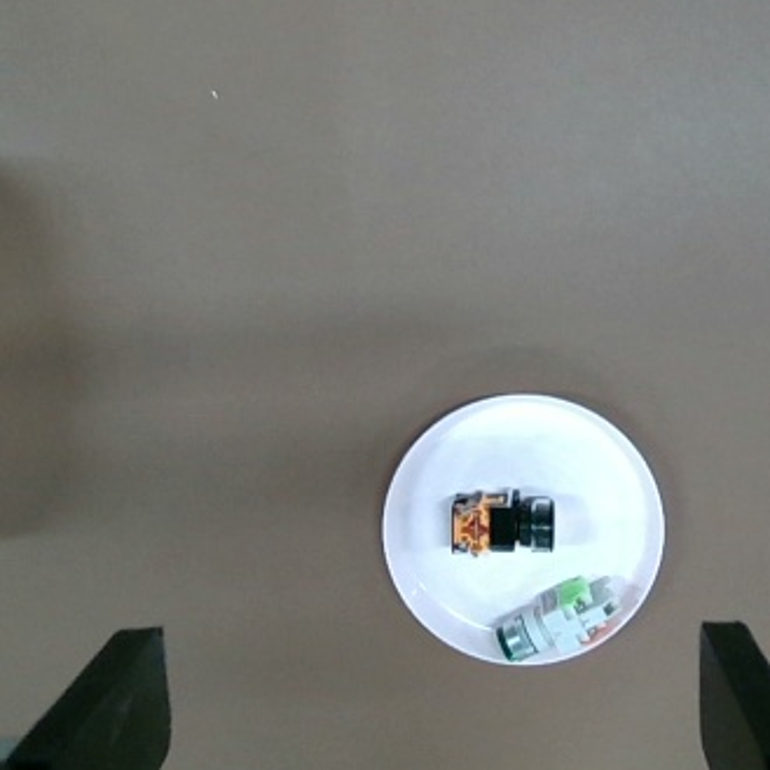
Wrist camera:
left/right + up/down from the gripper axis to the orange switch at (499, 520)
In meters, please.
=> The gripper should go 0.019m right and 0.121m down.
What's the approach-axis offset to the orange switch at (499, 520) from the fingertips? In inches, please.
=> Roughly 16.0in.
